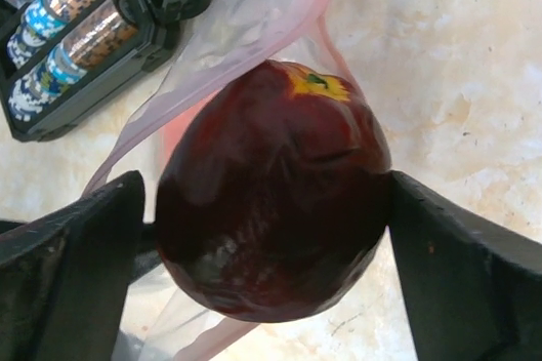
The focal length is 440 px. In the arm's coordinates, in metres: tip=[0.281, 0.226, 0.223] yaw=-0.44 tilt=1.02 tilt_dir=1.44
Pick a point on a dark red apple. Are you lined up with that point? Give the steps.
Dark red apple: at (275, 202)
Going straight down, the gripper lands at: (265, 179)
Error right in the image: about 0.016 m
Error up in the image: about -0.004 m
Image right, in the arm's axes = (cos(yaw), sin(yaw)) = (cos(-0.44), sin(-0.44)) = (0.905, -0.426)
Image up, in the arm's axes = (-sin(yaw), cos(yaw)) = (0.426, 0.905)
Move = error right * image right + error up * image up = 0.016 * (0.905, -0.426) + (-0.004) * (0.426, 0.905) = (0.013, -0.010) m
Goal = tip + move = (0.281, 0.226) + (0.013, -0.010) = (0.294, 0.216) m
Length of the move = sqrt(0.013^2 + (-0.010)^2) = 0.016 m
Lined up (within 0.02 m)? 0.016 < 0.02, so yes
